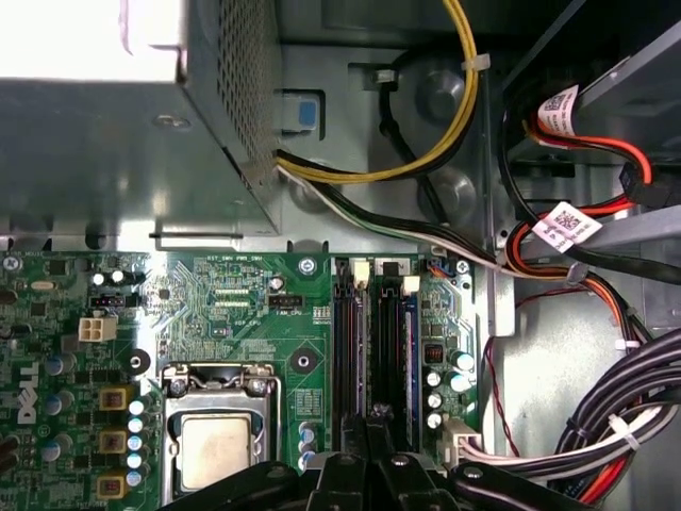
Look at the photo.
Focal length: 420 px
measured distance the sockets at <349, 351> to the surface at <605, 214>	113 mm
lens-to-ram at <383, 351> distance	184 mm
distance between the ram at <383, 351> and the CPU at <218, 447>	82 mm
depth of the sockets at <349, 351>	189 mm
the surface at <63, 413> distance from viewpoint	183 mm
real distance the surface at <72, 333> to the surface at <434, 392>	162 mm
